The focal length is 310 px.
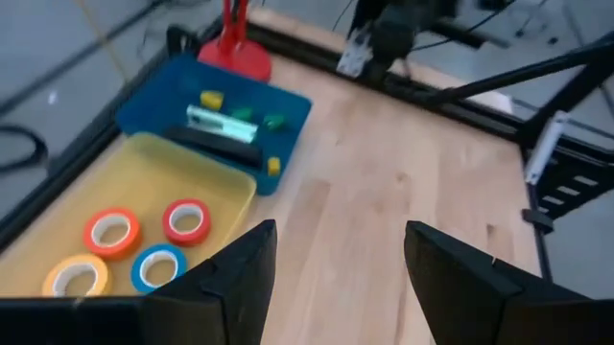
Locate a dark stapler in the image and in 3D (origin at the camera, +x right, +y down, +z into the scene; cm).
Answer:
(213, 142), at (-14.3, -5.0, 46.3)

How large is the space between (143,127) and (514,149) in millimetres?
741

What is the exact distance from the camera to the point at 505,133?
2.257ft

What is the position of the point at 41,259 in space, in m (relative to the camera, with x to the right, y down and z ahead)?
(-0.315, 0.098, 0.361)

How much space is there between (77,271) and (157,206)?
121 mm

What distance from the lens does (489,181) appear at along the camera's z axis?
60.5cm

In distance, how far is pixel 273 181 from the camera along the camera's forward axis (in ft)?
1.479

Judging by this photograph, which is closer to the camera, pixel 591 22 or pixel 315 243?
pixel 315 243

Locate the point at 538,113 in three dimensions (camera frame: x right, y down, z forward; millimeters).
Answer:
(474, -129, 635)

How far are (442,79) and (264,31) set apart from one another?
449 mm

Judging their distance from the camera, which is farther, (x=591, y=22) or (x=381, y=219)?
(x=591, y=22)

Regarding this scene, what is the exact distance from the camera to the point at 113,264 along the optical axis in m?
0.386

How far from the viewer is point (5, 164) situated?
4.153 ft

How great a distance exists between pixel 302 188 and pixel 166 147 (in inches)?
8.40

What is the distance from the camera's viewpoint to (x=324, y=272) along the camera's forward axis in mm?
435

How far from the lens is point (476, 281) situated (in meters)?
0.065

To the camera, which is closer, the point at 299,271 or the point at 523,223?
the point at 299,271

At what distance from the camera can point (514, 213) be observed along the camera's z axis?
0.570 m
